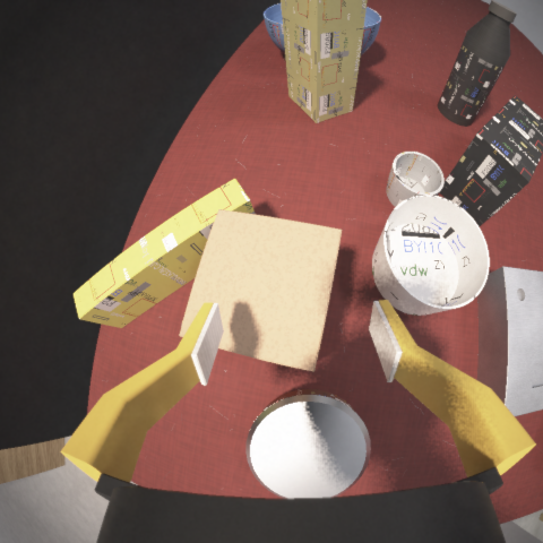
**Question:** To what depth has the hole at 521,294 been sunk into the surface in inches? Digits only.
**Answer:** 0.2

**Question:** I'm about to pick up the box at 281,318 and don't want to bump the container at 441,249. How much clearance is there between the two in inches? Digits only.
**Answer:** 1.3

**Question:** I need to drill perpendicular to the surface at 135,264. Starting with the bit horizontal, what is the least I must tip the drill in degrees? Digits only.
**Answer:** 89

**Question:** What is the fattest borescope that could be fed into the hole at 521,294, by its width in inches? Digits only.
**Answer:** 0.4

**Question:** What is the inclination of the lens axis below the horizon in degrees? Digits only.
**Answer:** 71

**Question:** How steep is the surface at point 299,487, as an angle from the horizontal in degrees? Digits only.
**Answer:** 0

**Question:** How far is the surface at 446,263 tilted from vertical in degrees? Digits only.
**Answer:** 90

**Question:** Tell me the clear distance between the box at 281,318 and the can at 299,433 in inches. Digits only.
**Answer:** 0.8

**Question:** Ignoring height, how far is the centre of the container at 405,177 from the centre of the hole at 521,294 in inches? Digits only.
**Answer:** 5.3

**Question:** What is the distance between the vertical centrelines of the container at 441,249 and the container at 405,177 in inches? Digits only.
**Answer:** 3.0

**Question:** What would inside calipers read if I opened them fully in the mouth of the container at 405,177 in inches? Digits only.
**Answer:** 1.7

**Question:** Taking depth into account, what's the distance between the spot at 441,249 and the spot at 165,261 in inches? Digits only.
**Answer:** 8.9

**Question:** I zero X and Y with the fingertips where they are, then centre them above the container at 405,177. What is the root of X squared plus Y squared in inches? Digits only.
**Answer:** 6.5

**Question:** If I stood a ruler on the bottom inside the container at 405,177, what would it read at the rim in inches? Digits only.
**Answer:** 1.3

